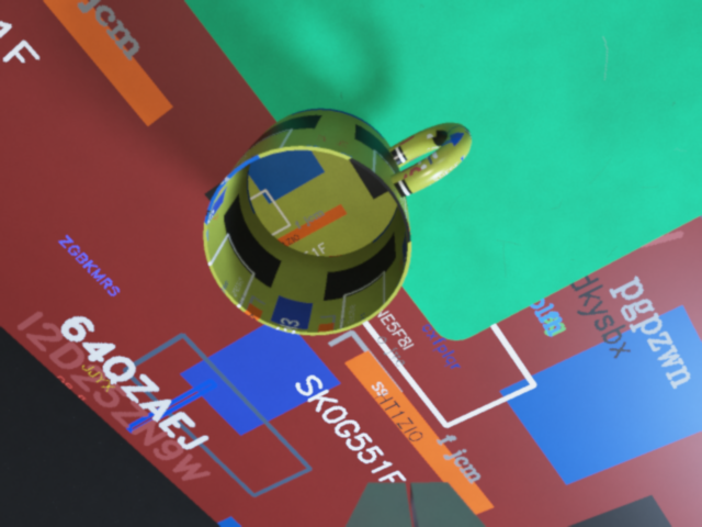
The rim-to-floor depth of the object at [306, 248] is 6.8 centimetres.
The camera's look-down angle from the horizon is 63°.
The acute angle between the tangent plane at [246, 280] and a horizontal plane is 89°.
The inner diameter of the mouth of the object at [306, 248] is 7.8 centimetres.
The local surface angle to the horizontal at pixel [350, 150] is 90°.
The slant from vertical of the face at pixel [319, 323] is 0°.
